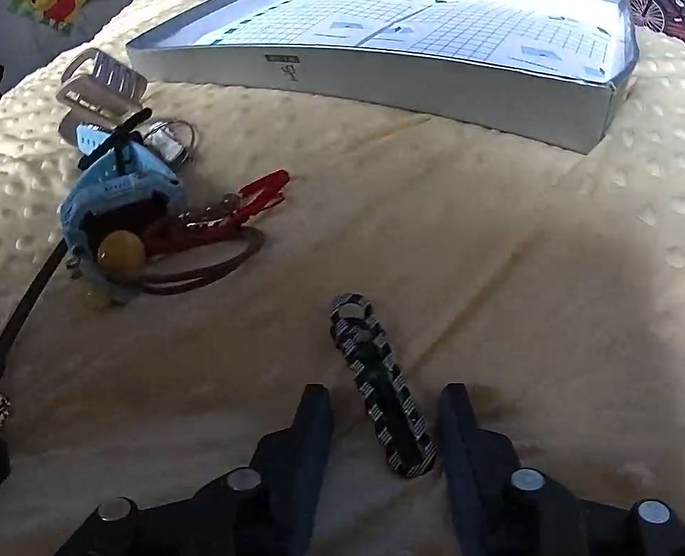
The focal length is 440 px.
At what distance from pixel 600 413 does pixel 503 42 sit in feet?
0.819

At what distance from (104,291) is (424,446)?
4.63 inches

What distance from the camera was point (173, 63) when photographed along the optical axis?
10.35 inches

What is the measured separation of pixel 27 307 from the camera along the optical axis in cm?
15.0

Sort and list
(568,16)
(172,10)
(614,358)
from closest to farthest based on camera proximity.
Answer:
(614,358), (568,16), (172,10)

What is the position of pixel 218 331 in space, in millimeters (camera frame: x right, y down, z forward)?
(-39, 17, 133)

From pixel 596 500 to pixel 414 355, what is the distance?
0.210ft

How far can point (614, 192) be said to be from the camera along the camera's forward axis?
149 millimetres

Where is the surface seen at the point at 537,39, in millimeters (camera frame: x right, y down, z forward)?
(134, -171, 251)

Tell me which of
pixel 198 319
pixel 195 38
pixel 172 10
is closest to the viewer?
pixel 198 319

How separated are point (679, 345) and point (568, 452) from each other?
2.22 inches

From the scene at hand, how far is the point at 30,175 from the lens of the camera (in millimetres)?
212

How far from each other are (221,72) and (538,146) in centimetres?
19.4

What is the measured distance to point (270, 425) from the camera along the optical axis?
0.109 meters

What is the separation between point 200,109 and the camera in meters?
0.238

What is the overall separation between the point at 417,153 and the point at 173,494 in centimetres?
15.7

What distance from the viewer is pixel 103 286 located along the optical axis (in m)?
0.137

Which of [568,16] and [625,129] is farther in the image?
[568,16]

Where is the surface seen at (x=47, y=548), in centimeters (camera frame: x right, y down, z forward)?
(-8.8, 7.6, 8.5)

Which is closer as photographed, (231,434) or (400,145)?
(231,434)

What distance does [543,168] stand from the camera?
0.532 ft

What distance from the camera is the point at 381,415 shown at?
0.348ft
